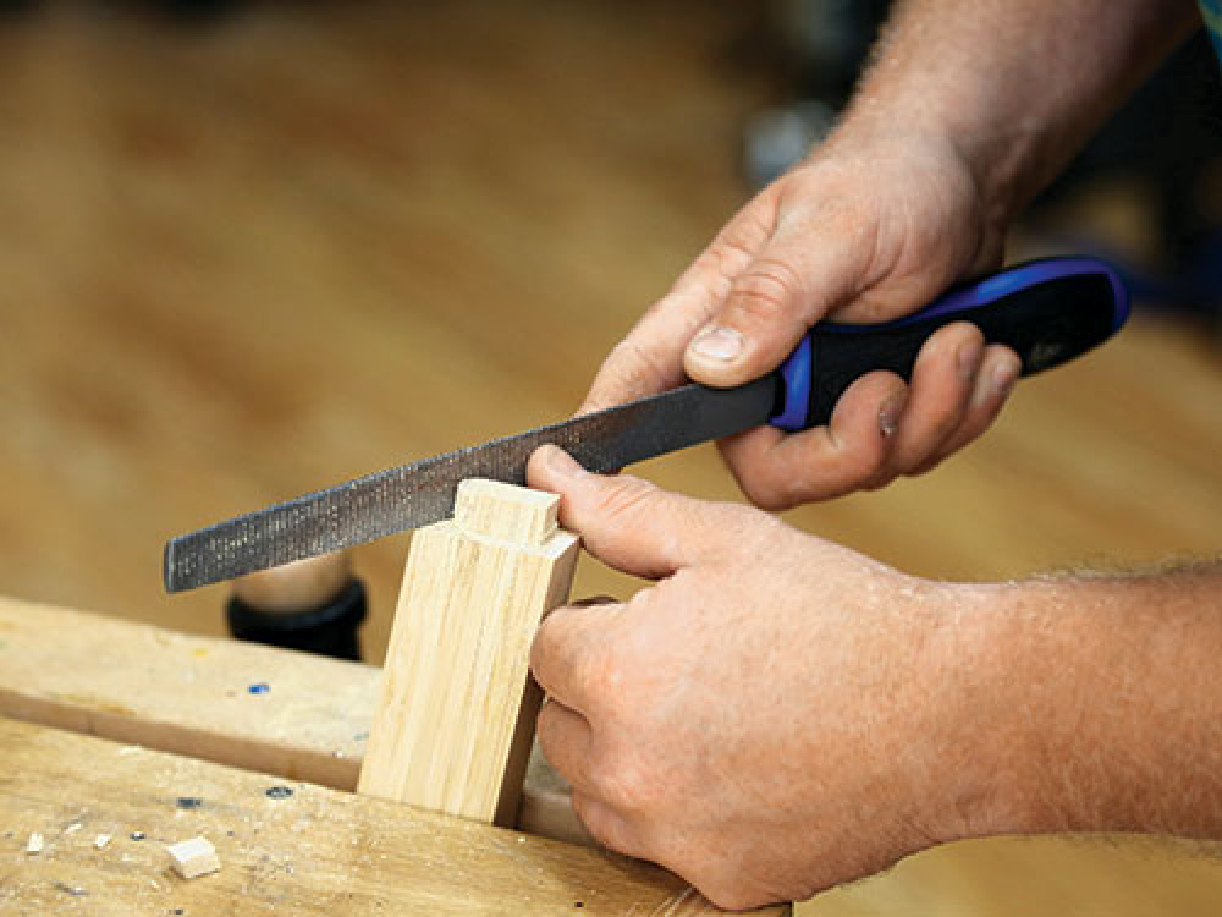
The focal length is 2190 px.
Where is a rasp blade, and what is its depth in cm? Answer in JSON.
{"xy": [448, 470], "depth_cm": 64.1}
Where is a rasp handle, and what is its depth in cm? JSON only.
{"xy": [988, 304], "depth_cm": 77.0}
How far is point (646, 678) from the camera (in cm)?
61.5
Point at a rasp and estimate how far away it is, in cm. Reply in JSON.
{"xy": [670, 419], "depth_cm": 69.8}
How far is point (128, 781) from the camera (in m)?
0.653
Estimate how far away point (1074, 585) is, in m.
0.610
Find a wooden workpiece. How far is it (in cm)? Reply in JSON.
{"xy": [468, 654], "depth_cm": 64.3}
